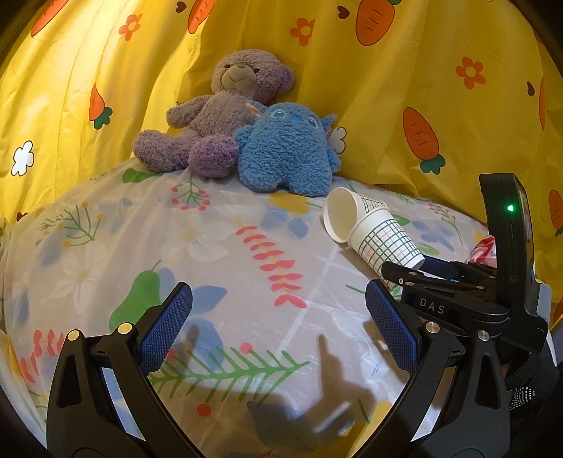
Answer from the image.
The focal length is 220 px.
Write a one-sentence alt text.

A black robot gripper reaches over a leaf-patterned cloth with two plush toys and a white cylindrical object in front of a yellow backdrop.

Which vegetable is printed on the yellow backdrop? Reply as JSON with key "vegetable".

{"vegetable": "carrot"}

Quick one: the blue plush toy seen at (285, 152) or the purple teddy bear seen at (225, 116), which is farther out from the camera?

the purple teddy bear

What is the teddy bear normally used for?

It is a soft toy for cuddling and playing with.

